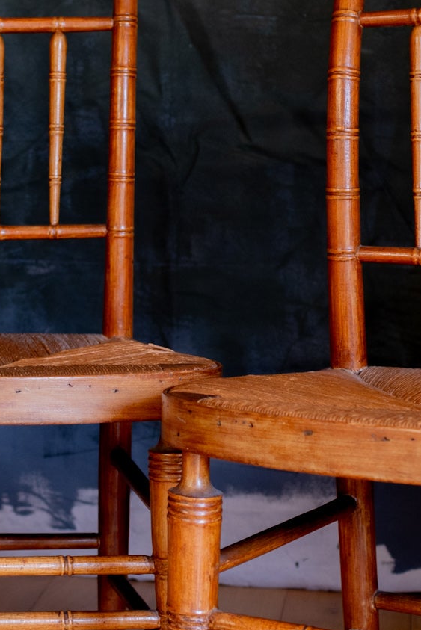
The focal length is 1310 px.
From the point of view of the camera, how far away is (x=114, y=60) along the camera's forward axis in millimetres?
1764

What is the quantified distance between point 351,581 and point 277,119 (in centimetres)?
102

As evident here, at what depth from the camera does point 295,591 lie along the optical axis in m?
2.39

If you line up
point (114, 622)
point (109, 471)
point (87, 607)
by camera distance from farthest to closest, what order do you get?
point (87, 607) → point (109, 471) → point (114, 622)

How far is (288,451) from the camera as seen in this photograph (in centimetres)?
123

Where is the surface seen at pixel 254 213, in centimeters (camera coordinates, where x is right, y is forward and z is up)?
(8, 235, 18)

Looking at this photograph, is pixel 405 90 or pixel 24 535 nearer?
pixel 24 535

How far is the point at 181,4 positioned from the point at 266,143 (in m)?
0.29

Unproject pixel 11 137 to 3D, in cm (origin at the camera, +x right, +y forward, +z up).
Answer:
(-36, 236, 32)

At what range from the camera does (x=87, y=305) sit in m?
2.40

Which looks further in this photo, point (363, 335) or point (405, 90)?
point (405, 90)

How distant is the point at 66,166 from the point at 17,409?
105 cm

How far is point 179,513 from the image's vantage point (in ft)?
4.28

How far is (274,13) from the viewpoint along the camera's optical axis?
7.57 ft

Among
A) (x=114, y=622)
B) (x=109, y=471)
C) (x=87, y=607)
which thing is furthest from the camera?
(x=87, y=607)

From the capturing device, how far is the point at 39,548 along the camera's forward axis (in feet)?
5.76

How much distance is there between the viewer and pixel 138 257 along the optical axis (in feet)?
7.81

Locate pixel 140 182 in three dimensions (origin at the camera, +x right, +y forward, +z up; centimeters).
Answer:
(-13, 237, 24)

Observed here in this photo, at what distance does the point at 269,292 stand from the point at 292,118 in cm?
32

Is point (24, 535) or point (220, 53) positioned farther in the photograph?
point (220, 53)

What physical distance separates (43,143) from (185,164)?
260mm

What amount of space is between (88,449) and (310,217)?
59 cm

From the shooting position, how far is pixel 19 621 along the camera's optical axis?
1.44m
